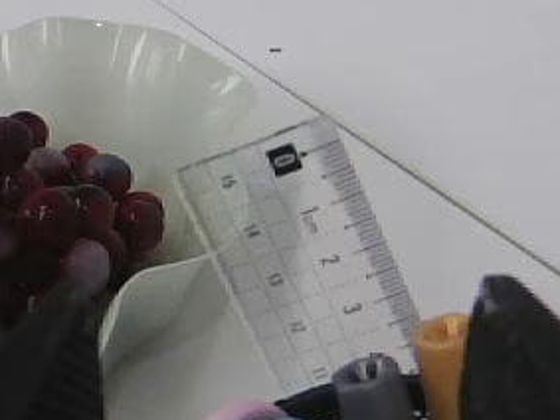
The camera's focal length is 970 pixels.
### Do you think pixel (183,32) or pixel (475,315) is closer to the camera?
(A) pixel (475,315)
(B) pixel (183,32)
A

### is the camera less than 20cm away from pixel (192,329)
(A) Yes
(B) No
B

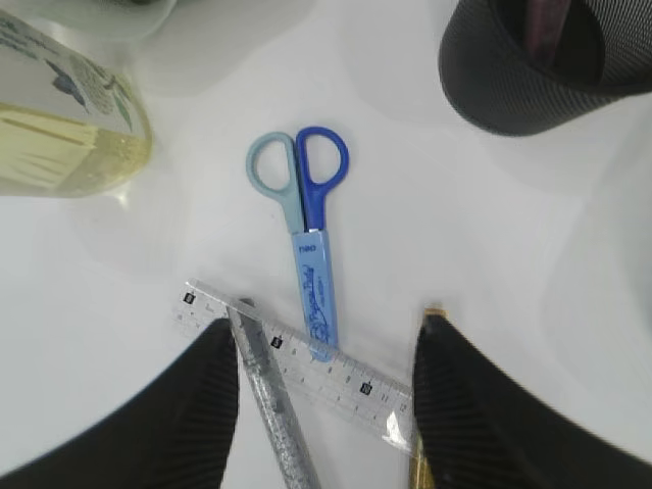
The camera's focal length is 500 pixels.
### Do you think the blue scissors at (307,226) or the holder at (530,83) is closer to the camera?
(A) the holder
(B) the blue scissors
A

### is the camera less than 10cm away from the silver glue pen at (271,408)
(A) Yes
(B) No
B

